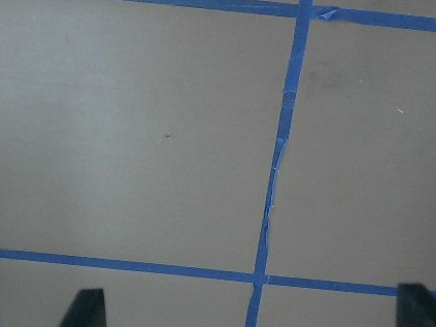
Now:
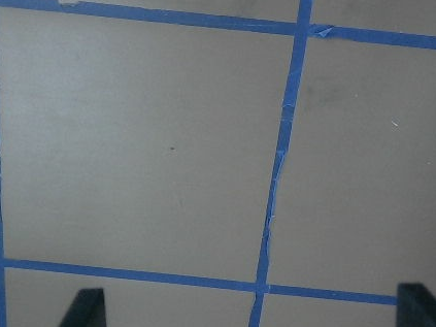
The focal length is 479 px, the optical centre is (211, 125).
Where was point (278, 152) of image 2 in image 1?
[279, 140]
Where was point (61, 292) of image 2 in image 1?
[54, 283]
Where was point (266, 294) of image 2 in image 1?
[265, 285]
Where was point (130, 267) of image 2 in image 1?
[125, 258]
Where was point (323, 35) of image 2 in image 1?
[326, 17]
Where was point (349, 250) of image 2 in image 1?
[351, 240]
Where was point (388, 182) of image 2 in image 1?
[392, 171]
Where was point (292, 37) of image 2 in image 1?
[294, 20]
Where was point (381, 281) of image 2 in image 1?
[383, 272]
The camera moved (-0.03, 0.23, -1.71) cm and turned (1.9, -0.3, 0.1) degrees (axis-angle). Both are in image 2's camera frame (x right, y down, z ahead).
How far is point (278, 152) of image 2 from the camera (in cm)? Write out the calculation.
Match in image 1: (279, 140)
Lens distortion: small
Without the rotation = (279, 140) rotated by (-1.9, 0.3, -0.1) degrees = (282, 156)
Parallax in x = 282 - 278 = 4 px, too small to triangulate
Depth by eye: about 40.2 cm
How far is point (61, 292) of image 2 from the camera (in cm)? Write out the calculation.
Match in image 1: (54, 283)
Lens distortion: small
Without the rotation = (54, 283) rotated by (-1.9, 0.3, -0.1) degrees = (55, 301)
Parallax in y = 301 - 292 = 9 px, too small to triangulate
Depth by eye: about 45.0 cm
